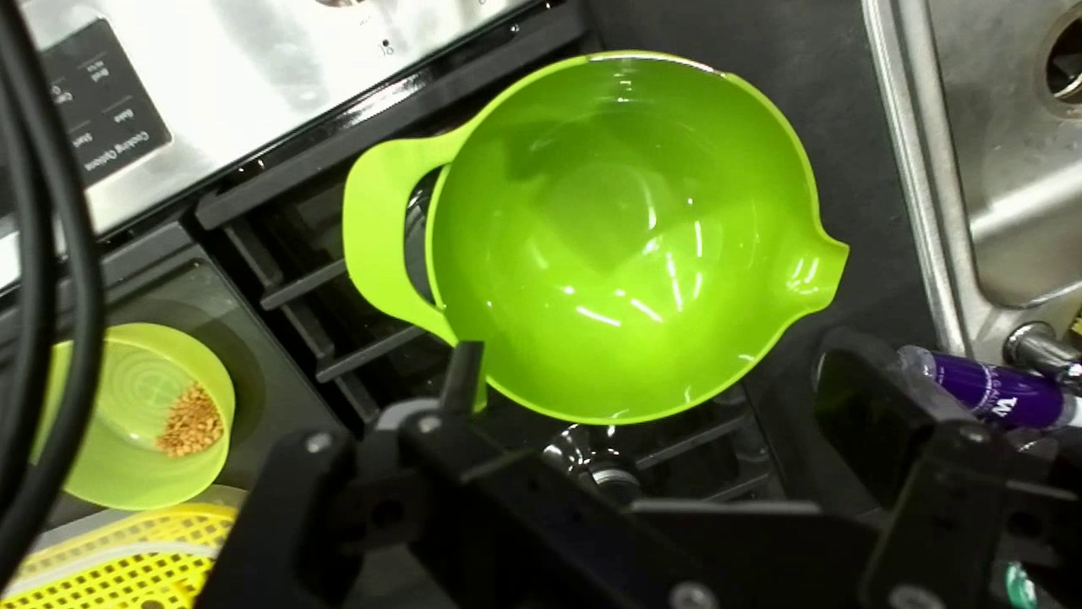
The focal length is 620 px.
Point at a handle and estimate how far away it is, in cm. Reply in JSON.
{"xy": [374, 228], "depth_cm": 29.4}
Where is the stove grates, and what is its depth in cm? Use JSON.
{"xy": [368, 351], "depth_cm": 42.1}
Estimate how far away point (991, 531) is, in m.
0.084
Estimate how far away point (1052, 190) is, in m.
0.612
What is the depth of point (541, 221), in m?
0.363
